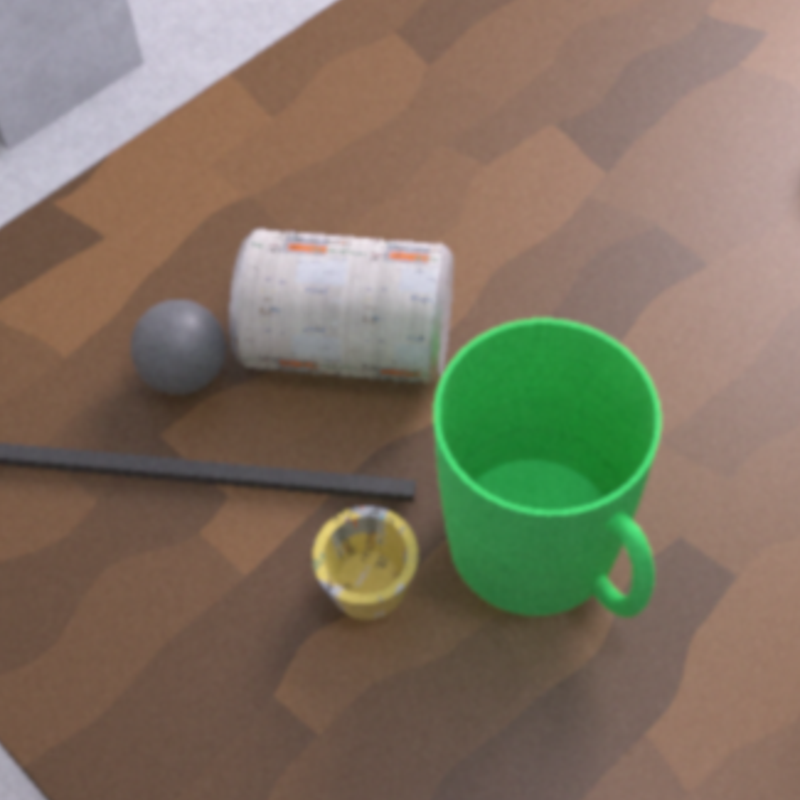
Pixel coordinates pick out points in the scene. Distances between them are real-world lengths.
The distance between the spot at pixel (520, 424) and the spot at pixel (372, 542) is 4 in.
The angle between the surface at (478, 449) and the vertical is 4°.
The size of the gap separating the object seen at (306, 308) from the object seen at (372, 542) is 3 in.
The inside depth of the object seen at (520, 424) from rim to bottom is 5 in.
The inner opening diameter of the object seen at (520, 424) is 4 in.
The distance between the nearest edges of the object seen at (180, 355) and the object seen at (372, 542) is 4 in.
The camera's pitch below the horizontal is 59°.
